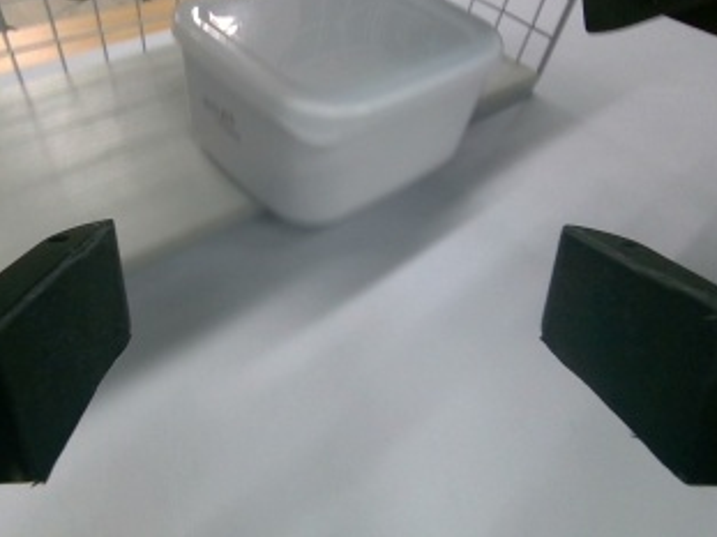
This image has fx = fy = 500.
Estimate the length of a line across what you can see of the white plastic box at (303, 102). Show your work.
Physical span ≈ 13.6 cm
Edge pixels: (193, 121), (495, 71)
Apparent span = √((495 - 193)² + (121 - 71)²) = 306 px
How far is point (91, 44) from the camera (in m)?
0.32
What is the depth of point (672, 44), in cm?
42.1
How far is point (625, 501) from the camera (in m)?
0.17
